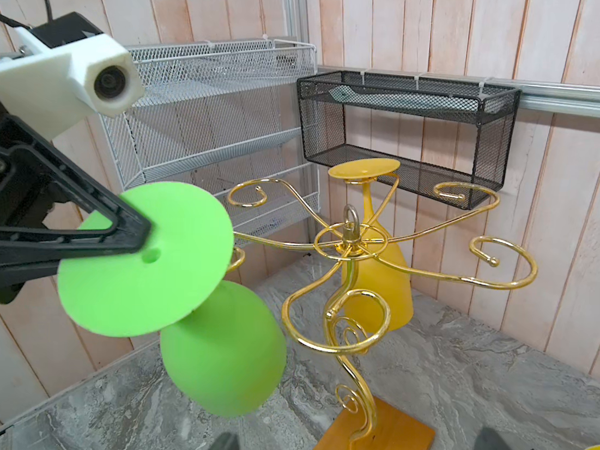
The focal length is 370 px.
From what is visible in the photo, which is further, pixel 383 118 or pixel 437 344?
pixel 383 118

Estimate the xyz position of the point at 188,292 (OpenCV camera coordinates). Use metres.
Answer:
(-0.048, 0.029, 0.174)

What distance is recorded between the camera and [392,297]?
1.287 feet

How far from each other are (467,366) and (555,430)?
0.466 feet

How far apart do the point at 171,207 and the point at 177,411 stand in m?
0.465

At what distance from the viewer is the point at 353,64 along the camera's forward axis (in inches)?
28.95

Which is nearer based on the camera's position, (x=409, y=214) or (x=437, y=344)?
(x=437, y=344)

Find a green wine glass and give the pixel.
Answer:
[223, 347]

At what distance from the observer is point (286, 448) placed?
19.16 inches

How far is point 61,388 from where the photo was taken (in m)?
0.698

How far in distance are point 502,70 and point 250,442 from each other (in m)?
0.620

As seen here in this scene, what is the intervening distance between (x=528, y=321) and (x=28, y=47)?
2.300 feet

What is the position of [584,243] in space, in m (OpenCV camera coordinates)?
(0.428, 0.025, 0.487)

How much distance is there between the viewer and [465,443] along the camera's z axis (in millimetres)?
448

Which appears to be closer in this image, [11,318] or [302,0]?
[11,318]

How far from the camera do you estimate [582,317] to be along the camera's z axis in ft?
1.682

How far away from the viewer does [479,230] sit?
2.026 feet

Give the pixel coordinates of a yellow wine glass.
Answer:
(376, 283)

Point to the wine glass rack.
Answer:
(345, 239)

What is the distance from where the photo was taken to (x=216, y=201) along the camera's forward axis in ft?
0.659
